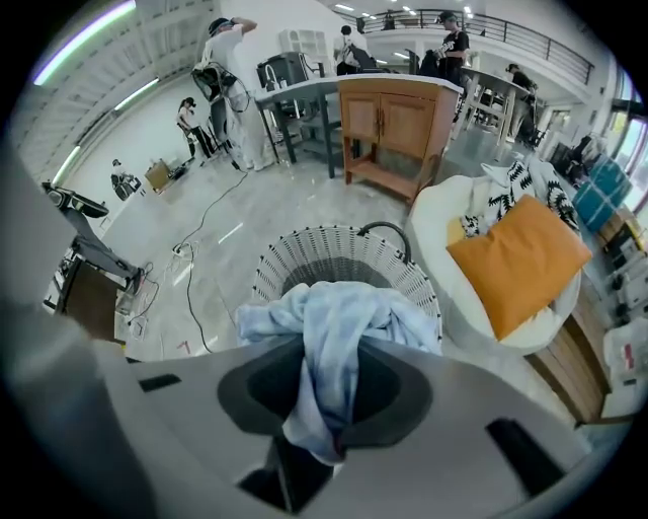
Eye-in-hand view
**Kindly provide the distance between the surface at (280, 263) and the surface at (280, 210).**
0.816 m.

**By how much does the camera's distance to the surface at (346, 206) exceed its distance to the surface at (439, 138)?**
0.480 m.

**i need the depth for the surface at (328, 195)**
1.174 m.

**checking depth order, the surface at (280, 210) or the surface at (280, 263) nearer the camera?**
The surface at (280, 263).

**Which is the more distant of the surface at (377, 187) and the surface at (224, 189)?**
The surface at (224, 189).

